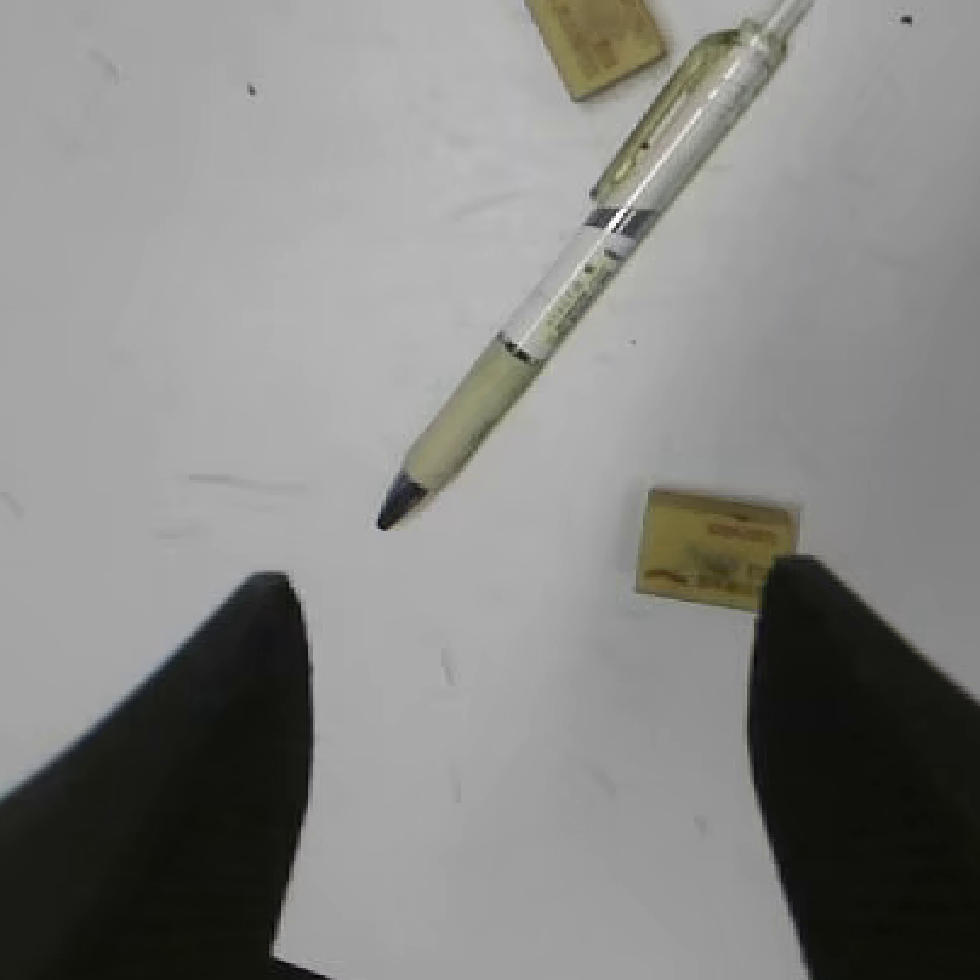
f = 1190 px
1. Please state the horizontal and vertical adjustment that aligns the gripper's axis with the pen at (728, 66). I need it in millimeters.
43 mm to the right; 36 mm up
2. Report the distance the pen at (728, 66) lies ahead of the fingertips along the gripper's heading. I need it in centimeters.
Around 14.8 cm
